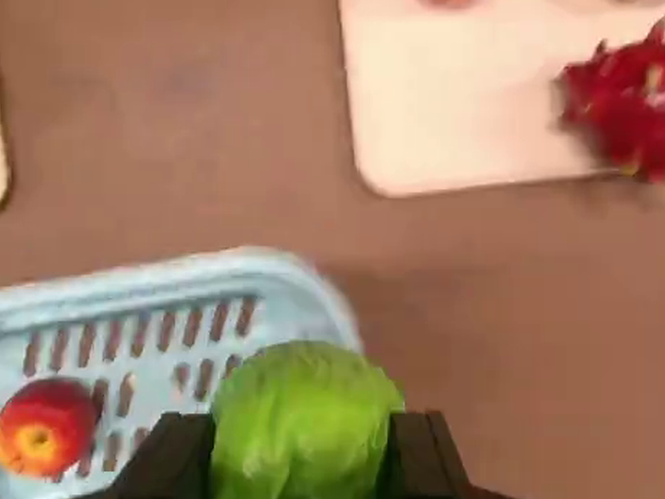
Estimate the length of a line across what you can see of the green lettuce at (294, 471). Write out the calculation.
Physical size ≈ 3.8 cm
Edges: (210, 466), (379, 477)
Size in pixels = √((379 - 210)² + (477 - 466)²) = 169 px
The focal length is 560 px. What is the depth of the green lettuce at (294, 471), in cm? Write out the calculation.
Distance = focal length · physical size / size in pixels = 560 · 3.8 / 169 = 12.6 cm
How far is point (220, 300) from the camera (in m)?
0.456
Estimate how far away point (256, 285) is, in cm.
28.5
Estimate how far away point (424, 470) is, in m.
0.111
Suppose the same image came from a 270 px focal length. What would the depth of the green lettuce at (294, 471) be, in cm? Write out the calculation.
Distance = focal length · physical size / size in pixels = 270 · 3.8 / 169 = 6.1 cm
